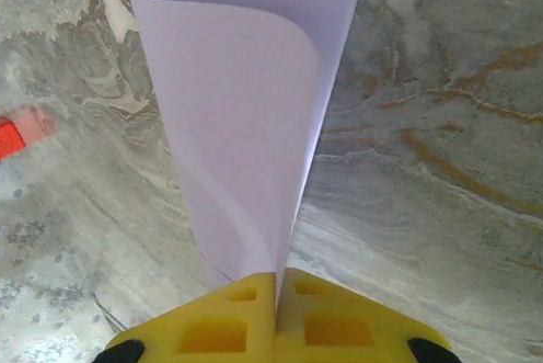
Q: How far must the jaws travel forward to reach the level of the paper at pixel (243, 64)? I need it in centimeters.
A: ~2.8 centimeters
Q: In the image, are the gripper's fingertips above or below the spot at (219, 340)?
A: above
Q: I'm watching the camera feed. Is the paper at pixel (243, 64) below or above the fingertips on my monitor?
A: above
